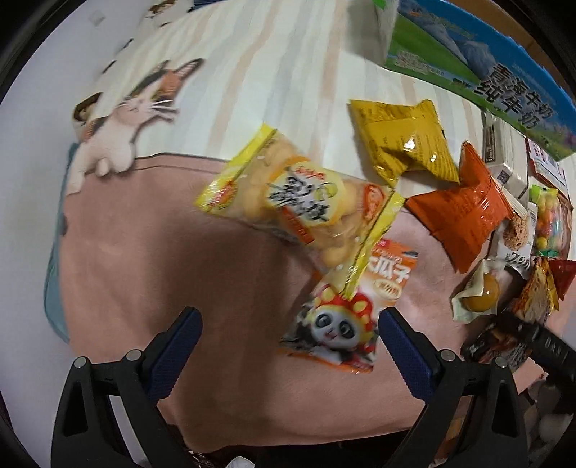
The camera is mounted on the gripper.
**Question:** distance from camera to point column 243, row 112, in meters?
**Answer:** approximately 0.179 meters

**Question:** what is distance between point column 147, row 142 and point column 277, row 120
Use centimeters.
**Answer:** approximately 13.8 centimeters

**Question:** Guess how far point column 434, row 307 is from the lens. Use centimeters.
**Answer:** approximately 17.2 centimeters

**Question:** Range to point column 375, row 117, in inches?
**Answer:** approximately 6.0 inches

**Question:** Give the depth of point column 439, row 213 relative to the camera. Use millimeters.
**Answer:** approximately 152 millimeters

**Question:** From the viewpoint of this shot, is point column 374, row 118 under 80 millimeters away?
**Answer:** no

